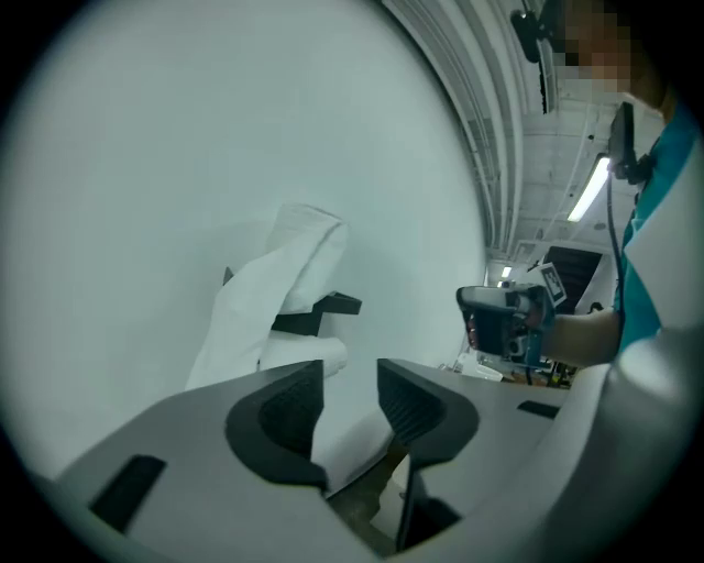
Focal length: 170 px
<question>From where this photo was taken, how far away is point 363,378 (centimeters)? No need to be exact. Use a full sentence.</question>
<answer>The distance from the camera to point 363,378 is 42 cm.</answer>
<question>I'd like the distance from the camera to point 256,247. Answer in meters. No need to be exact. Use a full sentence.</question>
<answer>From the lens, point 256,247 is about 0.20 m away.</answer>
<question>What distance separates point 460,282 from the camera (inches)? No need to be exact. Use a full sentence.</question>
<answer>The distance from the camera to point 460,282 is 46 in.</answer>
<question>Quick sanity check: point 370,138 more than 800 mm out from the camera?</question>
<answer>Nope.</answer>
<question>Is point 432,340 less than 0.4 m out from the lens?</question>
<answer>Nope.</answer>
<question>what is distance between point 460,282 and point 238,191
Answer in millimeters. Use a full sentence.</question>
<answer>Point 238,191 lies at a distance from point 460,282 of about 1432 mm.</answer>
